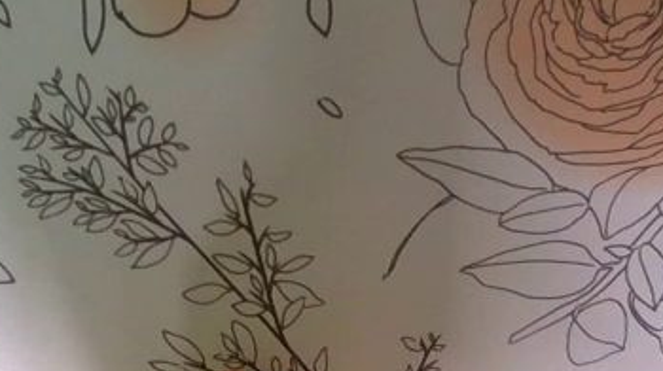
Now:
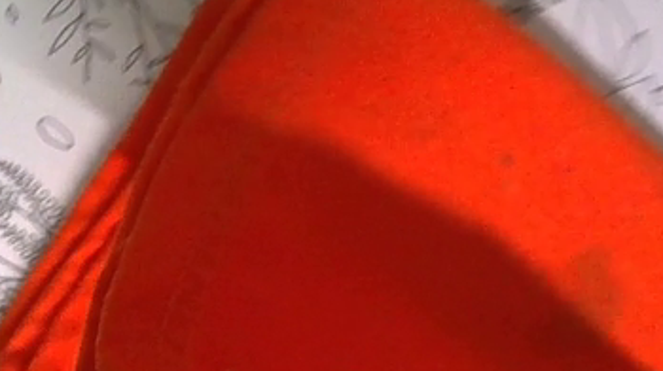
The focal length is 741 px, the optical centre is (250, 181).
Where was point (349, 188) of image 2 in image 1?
out of view
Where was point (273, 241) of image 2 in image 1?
out of view
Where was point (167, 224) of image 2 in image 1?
out of view
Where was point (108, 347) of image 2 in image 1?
out of view
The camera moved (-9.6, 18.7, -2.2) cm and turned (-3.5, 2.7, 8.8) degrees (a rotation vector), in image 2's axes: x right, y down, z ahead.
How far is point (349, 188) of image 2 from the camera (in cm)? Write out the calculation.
In image 1: out of view, so can't triangulate
Estimated depth: about 16.0 cm
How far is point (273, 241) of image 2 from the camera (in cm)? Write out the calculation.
In image 1: out of view, so can't triangulate
Estimated depth: about 15.9 cm
